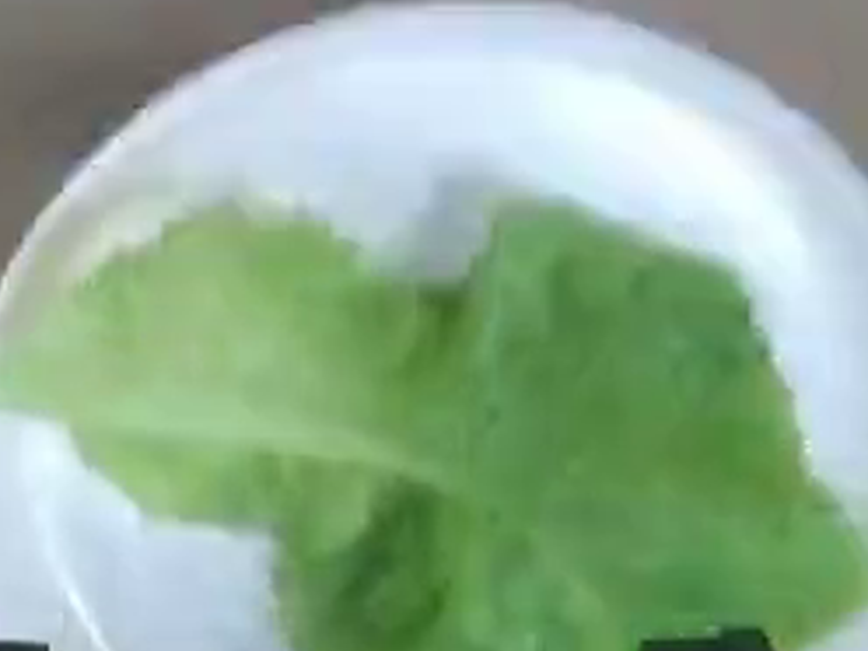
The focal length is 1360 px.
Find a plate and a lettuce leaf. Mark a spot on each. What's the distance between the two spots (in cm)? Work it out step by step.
Plate: at (393, 117), depth: about 24.6 cm
Lettuce leaf: at (533, 467), depth: about 25.2 cm
Gap in the image plane: about 6.9 cm
Depth gap = 25.2 - 24.6 = 0.6 cm
Total distance = sqrt(gap in the image plane^2 + depth gap^2) = sqrt(6.9^2 + 0.6^2) = 6.9 cm
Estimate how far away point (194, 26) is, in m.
0.247
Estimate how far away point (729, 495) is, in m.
0.255
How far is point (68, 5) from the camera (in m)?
0.245
